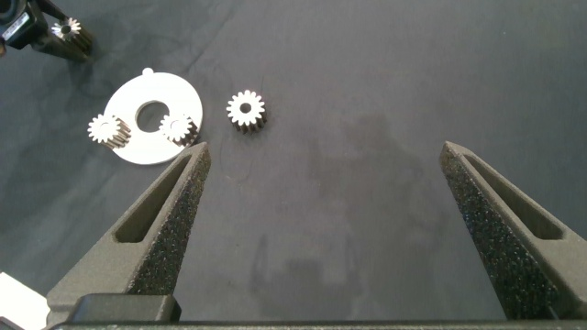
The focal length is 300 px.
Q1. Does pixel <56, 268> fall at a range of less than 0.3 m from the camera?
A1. No

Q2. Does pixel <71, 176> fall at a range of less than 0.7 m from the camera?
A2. Yes

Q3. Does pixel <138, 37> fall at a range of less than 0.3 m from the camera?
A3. No

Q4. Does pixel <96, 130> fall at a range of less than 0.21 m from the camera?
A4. No

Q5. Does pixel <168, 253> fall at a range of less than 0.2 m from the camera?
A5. Yes

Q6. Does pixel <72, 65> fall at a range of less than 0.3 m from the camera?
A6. No

